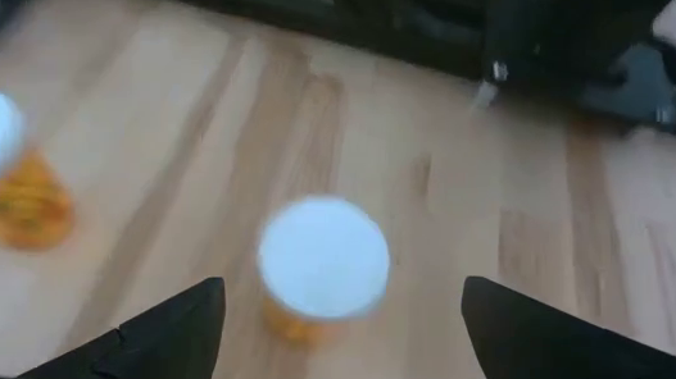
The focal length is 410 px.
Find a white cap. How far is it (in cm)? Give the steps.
Position in the image: (322, 249)
Edges: (258, 258), (388, 258)
Size in pixels = 388 - 258 = 130 px
Physical size ≈ 4.3 cm
Distance = focal length × physical size / size in pixels = 410 × 4.3 / 130 = 13.6 cm
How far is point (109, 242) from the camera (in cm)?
20.2
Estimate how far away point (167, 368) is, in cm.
7.3
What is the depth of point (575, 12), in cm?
24.0
